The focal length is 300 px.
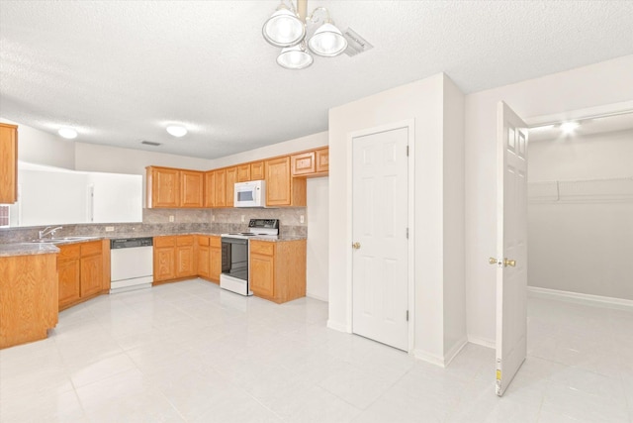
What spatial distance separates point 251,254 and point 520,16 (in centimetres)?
403

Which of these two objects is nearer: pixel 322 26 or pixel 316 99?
pixel 322 26

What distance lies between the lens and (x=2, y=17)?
184cm

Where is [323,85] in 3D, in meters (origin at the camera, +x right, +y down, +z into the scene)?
(0.07, -1.17, 2.83)

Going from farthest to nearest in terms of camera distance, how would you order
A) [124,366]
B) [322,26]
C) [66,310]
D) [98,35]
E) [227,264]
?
[227,264]
[66,310]
[124,366]
[98,35]
[322,26]

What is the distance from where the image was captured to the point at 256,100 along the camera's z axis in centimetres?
321

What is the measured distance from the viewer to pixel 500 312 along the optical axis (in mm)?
2146

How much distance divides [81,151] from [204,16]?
459 cm

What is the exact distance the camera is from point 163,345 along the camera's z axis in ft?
9.55

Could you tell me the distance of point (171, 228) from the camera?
19.9 ft

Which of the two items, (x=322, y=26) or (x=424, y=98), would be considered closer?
(x=322, y=26)

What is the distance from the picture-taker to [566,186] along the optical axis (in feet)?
14.9

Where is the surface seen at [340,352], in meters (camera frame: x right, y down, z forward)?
(0.22, 1.29, 2.78)

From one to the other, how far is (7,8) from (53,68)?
0.84m

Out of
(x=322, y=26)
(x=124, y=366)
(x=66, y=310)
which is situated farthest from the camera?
(x=66, y=310)

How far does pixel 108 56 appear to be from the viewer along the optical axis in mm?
2318

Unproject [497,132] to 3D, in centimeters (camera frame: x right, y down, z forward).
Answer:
(130, -57, 217)

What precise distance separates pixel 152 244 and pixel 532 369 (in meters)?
5.42

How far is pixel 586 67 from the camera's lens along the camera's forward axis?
247 cm

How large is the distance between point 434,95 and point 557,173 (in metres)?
3.34

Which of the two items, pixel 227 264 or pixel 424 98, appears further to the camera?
pixel 227 264

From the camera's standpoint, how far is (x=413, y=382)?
2.28m

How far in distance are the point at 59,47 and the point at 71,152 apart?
350 centimetres
